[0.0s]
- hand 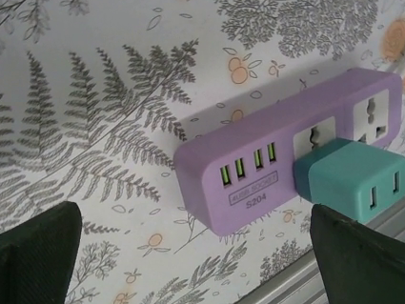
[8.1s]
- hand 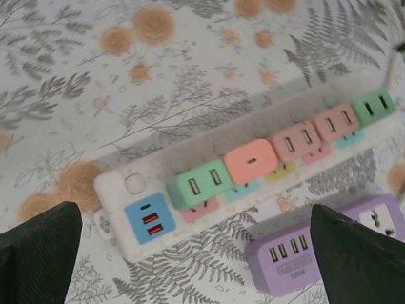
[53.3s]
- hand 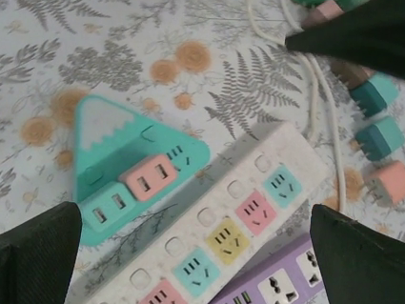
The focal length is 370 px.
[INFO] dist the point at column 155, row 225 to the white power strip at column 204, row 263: 6 centimetres
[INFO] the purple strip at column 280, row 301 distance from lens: 36 centimetres
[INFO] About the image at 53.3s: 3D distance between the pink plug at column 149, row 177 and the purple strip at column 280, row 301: 18 centimetres
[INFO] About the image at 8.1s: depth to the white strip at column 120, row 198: 30 centimetres
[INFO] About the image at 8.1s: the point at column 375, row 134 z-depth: 38 centimetres
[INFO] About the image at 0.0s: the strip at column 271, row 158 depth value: 21 centimetres
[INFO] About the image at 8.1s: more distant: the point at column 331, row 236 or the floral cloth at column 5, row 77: the floral cloth at column 5, row 77
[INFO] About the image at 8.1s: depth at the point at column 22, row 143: 32 centimetres
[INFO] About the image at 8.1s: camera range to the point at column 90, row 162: 33 centimetres
